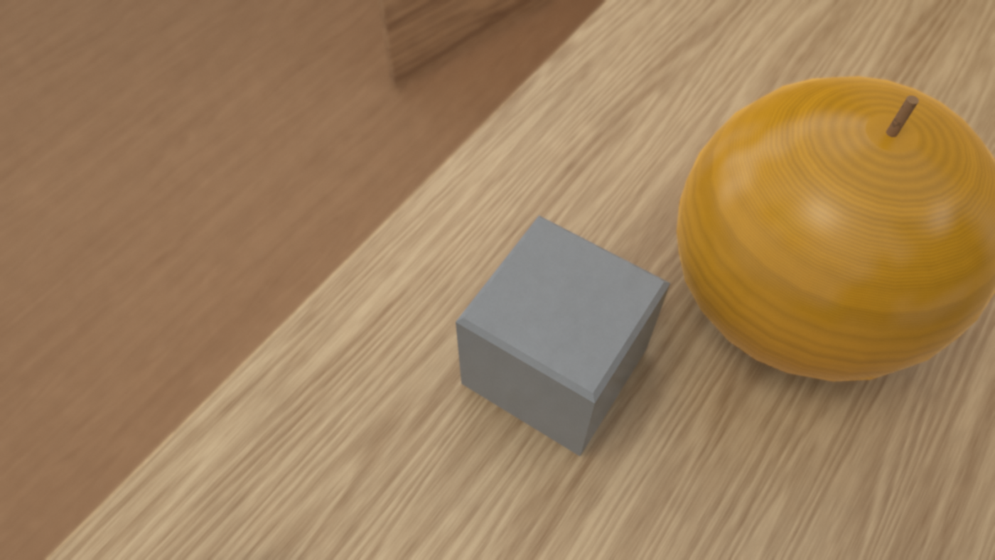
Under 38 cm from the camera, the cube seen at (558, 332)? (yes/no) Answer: Yes
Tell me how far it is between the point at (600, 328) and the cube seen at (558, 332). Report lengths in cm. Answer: Approx. 1.0 cm
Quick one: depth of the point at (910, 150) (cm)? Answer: Approx. 16.8 cm
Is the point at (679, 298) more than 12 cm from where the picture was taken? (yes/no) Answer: Yes
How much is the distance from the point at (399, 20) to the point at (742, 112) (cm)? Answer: Approx. 108.3 cm
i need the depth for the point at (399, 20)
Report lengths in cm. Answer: Approx. 119.5 cm
